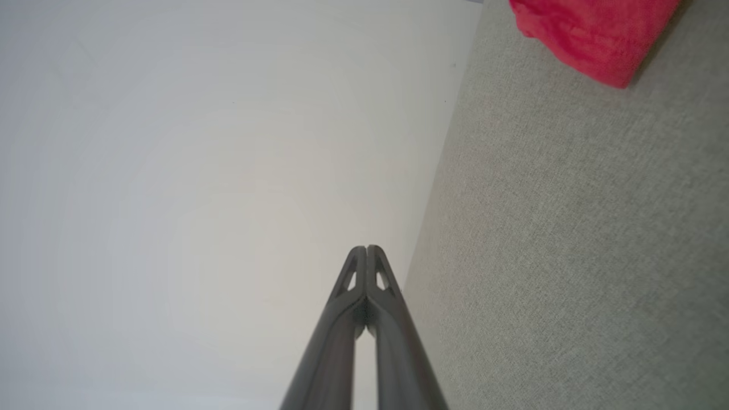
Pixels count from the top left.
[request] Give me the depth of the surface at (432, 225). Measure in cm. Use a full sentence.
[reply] The surface at (432, 225) lies at roughly 36.0 centimeters from the camera.
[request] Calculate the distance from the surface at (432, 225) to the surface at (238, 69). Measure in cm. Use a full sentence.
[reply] distance from the surface at (432, 225) to the surface at (238, 69) is roughly 43.0 centimeters
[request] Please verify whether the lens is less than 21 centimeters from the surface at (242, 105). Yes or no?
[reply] no
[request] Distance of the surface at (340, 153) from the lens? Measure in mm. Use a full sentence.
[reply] The estimated depth of the surface at (340, 153) from the camera is 562 millimeters.
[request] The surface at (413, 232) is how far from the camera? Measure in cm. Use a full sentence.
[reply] The surface at (413, 232) is at a depth of 65.3 centimeters.
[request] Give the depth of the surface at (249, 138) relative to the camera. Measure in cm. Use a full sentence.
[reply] From the lens, the surface at (249, 138) is about 52.7 centimeters away.
